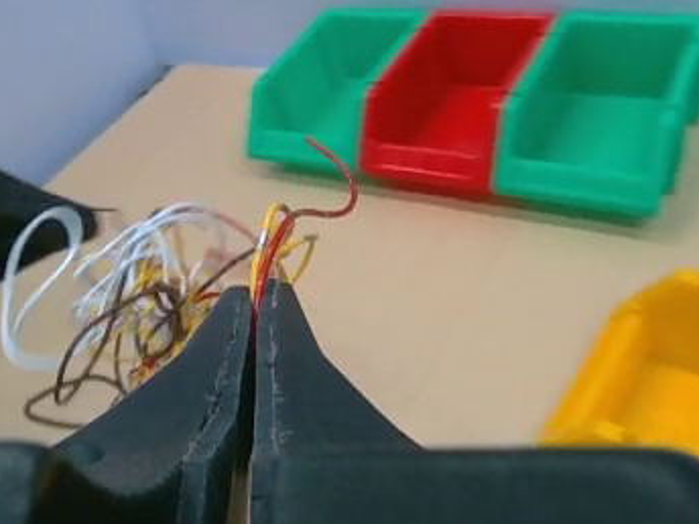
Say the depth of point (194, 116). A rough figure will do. 88 centimetres
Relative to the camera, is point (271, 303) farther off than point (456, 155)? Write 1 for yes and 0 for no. 0
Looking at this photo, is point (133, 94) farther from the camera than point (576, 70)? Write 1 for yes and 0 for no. 1
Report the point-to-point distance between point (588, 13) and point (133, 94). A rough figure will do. 57 centimetres
